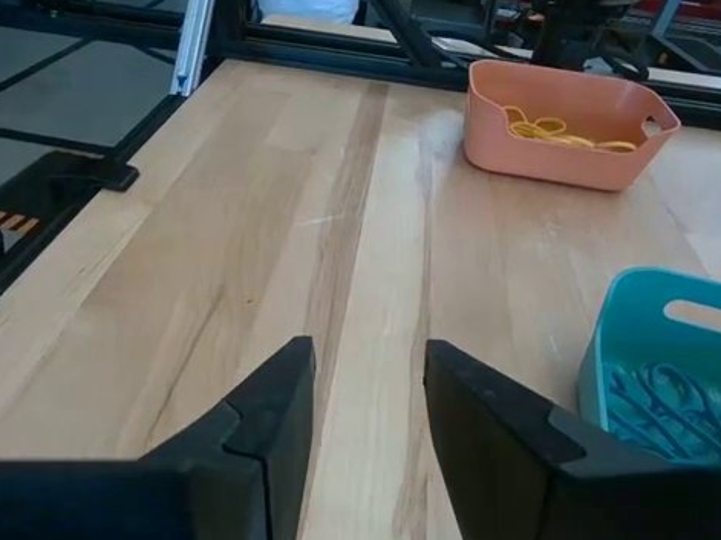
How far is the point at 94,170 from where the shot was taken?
337 millimetres

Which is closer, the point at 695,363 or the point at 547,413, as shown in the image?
the point at 547,413

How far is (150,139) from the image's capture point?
390 millimetres

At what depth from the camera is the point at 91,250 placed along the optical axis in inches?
11.25

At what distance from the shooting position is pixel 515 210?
0.379 meters

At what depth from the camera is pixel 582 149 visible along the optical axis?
386 millimetres

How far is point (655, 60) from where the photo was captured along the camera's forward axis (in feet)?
6.697

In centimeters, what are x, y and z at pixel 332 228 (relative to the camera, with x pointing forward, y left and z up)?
(33.2, 1.9, 2.8)

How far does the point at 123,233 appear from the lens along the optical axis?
0.301 m

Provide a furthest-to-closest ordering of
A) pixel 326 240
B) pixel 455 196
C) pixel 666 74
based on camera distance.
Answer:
pixel 666 74 > pixel 455 196 > pixel 326 240

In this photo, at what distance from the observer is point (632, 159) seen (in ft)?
1.273

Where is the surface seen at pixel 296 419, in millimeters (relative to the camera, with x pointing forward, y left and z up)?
(79, 10, -24)

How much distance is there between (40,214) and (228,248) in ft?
0.418

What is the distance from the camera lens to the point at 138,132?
1.291 feet

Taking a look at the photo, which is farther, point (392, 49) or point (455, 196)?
point (392, 49)

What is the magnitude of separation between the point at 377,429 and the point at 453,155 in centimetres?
27.7

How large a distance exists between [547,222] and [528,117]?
14.0 centimetres

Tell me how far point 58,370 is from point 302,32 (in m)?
0.481

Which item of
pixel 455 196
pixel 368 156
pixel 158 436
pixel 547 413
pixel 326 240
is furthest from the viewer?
pixel 368 156

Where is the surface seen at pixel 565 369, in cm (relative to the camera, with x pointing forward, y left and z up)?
(26.8, -10.7, -5.2)

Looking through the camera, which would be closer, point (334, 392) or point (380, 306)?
point (334, 392)

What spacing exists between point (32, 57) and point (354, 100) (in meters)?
2.754

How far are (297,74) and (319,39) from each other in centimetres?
6.7
